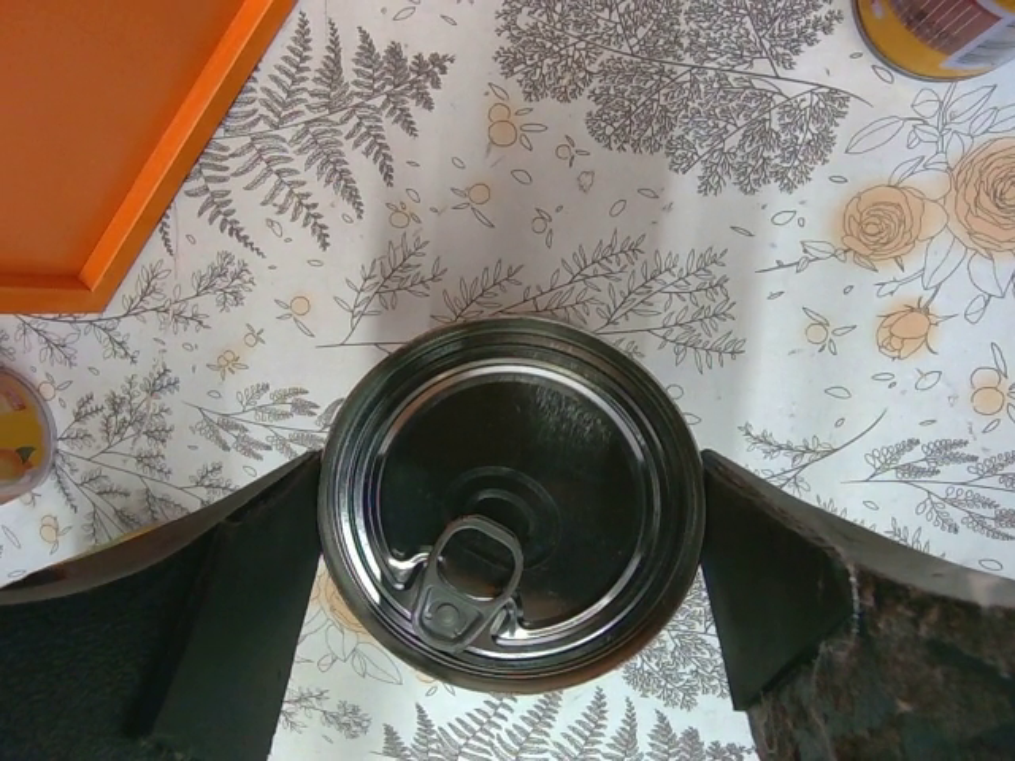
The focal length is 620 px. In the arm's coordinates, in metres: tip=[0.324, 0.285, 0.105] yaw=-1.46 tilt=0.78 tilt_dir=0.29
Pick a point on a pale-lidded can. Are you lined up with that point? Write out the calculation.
Pale-lidded can: pixel (928, 38)
Where the gripper would land if lowered vertically: (510, 465)
Gap right in the picture ≈ 0.116 m
Gap up in the picture ≈ 0.120 m
Picture right, in the arm's axes = (cos(yaw), sin(yaw)) = (cos(-1.46), sin(-1.46)) = (0.111, -0.994)
Picture up, in the arm's axes = (-sin(yaw), cos(yaw)) = (0.994, 0.111)
Move = gap right × picture right + gap up × picture up = 0.116 × (0.111, -0.994) + 0.120 × (0.994, 0.111) = (0.132, -0.102) m
New position = tip + move = (0.324, 0.285) + (0.132, -0.102) = (0.456, 0.183) m
Distance to move = √(0.132² + (-0.102)²) = 0.167 m
Lined up (within 0.02 m)? 0.167 ≥ 0.02, so no
